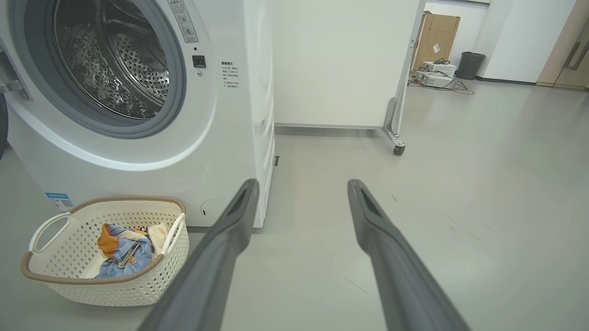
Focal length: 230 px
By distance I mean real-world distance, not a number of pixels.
### How far does the point at (536, 134) sit from the point at (97, 115)?
Roughly 2144 mm in a straight line.

### Let me know the depth of the point at (326, 61).
About 980 mm from the camera.

### How far from the camera would you say the point at (97, 115) is?
It's 480 mm away.

### Pick the farther one: the point at (462, 293) or the point at (301, 196).
That's the point at (301, 196).

### need distance the point at (462, 293) to the point at (301, 196)
I'd say 523 mm.

